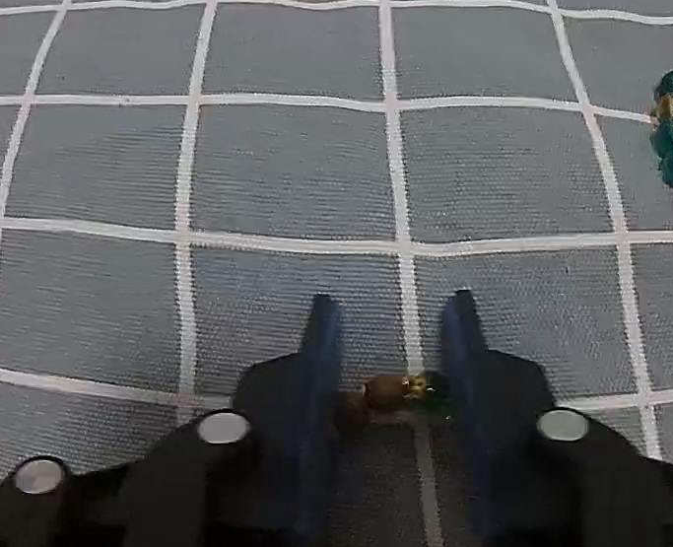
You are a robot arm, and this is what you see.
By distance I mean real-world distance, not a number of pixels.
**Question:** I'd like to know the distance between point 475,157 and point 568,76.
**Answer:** About 0.037 metres.

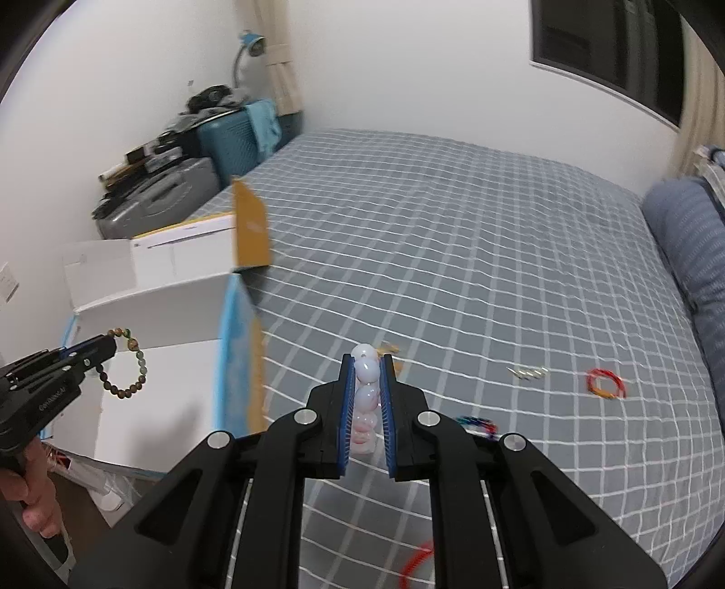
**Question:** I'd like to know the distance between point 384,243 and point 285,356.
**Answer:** About 0.303 metres.

